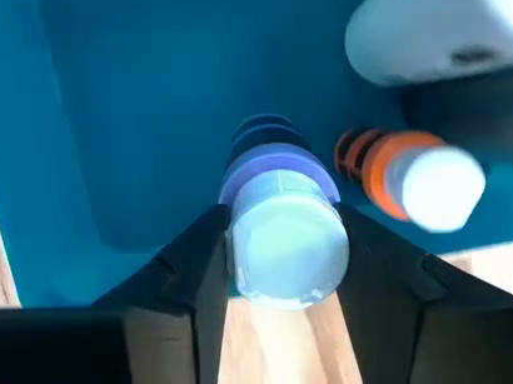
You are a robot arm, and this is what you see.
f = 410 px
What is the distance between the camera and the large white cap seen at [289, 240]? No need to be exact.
approximately 9 cm
